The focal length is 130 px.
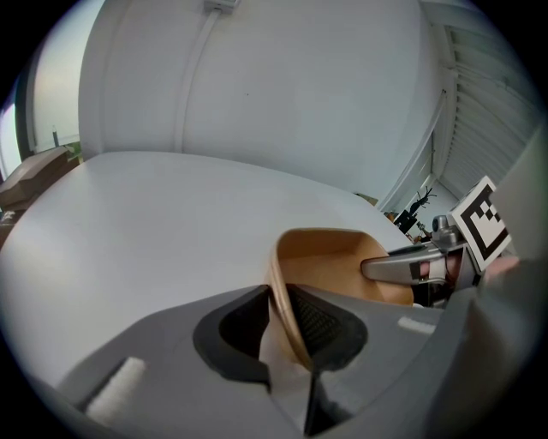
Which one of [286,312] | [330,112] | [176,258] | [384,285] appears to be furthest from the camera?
[330,112]

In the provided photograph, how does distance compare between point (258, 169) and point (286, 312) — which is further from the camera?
point (258, 169)

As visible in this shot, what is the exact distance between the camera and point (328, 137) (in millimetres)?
481

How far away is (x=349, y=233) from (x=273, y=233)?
10.7cm

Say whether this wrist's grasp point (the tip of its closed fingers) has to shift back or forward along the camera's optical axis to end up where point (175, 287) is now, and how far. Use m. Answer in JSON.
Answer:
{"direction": "back", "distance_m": 0.018}

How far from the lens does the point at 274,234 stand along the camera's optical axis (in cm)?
19.3

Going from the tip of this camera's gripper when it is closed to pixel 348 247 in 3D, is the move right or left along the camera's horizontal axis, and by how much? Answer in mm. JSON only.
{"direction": "right", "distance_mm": 89}

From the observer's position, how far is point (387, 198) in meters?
1.246

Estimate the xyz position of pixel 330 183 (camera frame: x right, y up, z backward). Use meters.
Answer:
(0.303, 0.215, -0.678)

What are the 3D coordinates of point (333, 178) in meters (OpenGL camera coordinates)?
(0.321, 0.238, -0.668)

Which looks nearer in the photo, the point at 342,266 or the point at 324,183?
the point at 342,266

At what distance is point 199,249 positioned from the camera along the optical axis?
13.0 centimetres

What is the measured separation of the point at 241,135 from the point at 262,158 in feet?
0.368

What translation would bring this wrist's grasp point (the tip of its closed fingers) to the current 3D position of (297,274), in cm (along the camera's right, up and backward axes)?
(1.5, -0.5, -2.3)

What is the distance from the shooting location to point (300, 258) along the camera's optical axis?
0.470 feet

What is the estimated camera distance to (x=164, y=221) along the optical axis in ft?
0.445

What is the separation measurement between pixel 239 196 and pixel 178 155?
0.241 metres

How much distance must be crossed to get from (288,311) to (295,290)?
0.017 m

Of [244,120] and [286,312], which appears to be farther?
[244,120]

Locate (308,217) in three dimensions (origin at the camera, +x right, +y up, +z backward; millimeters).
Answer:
(69, 8, -269)

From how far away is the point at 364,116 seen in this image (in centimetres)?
44.9

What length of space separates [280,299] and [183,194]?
0.691 feet

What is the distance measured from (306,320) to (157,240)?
0.544ft

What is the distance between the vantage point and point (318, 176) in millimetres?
614

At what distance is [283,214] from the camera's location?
0.790 feet

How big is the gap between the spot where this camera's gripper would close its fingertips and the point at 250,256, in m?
0.057

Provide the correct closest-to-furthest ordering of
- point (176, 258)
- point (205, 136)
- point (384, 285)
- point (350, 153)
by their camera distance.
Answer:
point (176, 258) < point (384, 285) < point (205, 136) < point (350, 153)
